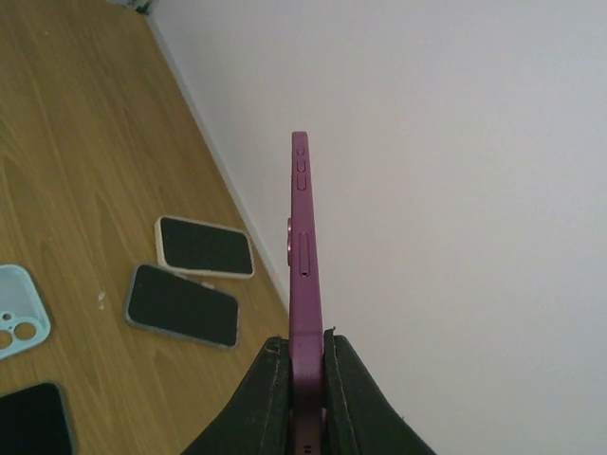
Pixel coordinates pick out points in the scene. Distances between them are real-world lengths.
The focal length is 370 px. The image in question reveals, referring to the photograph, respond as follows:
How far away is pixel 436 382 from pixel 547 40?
0.433 meters

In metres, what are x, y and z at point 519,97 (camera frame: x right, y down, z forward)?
(0.235, -0.144, 0.402)

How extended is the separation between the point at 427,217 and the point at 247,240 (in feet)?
0.866

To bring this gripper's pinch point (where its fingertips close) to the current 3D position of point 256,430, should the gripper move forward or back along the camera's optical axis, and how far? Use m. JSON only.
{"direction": "back", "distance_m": 0.042}

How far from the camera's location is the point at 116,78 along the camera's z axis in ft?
1.737

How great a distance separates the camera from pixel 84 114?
0.462 meters

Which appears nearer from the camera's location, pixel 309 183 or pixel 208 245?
pixel 309 183

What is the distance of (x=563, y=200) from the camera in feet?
1.303

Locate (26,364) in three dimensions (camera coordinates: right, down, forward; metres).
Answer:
(-0.234, 0.114, 0.308)

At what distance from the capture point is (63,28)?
497 millimetres

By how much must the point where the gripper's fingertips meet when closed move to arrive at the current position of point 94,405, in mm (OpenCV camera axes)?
(-191, 127, 237)

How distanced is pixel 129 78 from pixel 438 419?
66.8 centimetres

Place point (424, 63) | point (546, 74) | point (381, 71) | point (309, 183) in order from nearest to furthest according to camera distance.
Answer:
point (309, 183) → point (546, 74) → point (424, 63) → point (381, 71)

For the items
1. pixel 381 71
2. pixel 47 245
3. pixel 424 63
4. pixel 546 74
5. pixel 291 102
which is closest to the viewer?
pixel 47 245

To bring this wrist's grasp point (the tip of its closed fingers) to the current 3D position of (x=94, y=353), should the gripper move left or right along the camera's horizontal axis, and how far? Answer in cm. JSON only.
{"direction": "left", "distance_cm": 20.2}

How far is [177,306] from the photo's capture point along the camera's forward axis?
431 millimetres

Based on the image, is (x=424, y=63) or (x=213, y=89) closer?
(x=424, y=63)

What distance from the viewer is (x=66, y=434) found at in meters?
0.301

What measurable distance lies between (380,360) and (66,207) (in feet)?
1.488

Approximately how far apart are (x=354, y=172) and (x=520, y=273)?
242 mm

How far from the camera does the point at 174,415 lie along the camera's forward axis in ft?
1.252

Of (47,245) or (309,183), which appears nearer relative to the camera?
(309,183)

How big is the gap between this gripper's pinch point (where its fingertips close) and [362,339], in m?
0.488

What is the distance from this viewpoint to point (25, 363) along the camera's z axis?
0.308 metres

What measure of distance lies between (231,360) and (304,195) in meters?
0.388

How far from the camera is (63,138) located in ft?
1.392

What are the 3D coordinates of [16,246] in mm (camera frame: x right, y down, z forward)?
(-268, 17, 341)
